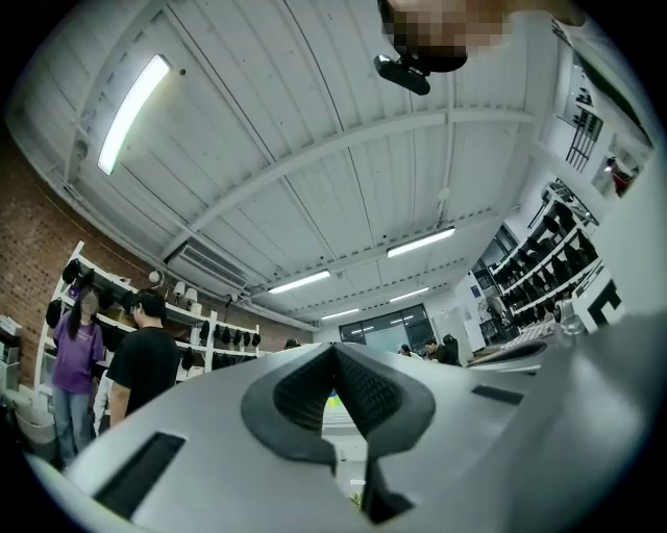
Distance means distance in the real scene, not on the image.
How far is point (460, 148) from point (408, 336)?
212.00 inches

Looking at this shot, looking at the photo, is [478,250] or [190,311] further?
[478,250]

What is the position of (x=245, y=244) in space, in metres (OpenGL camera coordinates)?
(-1.356, 0.362, -2.289)

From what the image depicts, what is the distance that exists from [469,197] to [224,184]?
142.41 inches

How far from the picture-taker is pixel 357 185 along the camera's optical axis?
70.68 inches

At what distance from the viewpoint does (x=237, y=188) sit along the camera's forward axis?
141.0cm

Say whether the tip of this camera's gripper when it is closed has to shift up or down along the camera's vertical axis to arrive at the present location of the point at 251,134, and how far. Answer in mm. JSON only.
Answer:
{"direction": "up", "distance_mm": 1285}

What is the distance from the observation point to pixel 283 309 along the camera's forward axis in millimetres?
4865

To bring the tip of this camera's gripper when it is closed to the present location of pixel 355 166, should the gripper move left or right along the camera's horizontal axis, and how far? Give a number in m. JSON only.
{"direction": "right", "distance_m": 0.262}

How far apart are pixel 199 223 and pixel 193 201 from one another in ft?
1.015

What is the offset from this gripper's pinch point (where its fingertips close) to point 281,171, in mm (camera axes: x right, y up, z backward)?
(-473, 952, -1196)

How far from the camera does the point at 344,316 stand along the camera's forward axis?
5.310m

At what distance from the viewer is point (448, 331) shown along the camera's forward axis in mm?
4377

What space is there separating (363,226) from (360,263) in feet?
2.463

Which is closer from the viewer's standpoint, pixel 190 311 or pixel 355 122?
pixel 355 122

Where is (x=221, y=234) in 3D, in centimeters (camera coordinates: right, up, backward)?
(-162.9, 47.9, -203.3)

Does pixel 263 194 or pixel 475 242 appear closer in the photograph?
pixel 263 194

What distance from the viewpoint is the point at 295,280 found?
272.1 centimetres

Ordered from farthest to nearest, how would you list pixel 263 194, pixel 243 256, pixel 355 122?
pixel 243 256 → pixel 263 194 → pixel 355 122

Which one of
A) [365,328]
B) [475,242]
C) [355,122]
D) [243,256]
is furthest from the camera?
[365,328]

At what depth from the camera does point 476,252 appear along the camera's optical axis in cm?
373.2

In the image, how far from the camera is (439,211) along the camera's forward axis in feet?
7.241

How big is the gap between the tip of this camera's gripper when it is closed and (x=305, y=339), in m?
6.027

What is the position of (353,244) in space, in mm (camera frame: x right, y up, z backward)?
(386, 403, -2727)

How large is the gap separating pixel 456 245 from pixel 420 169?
2.614 metres

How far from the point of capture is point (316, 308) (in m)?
4.865

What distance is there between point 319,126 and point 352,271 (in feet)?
9.174
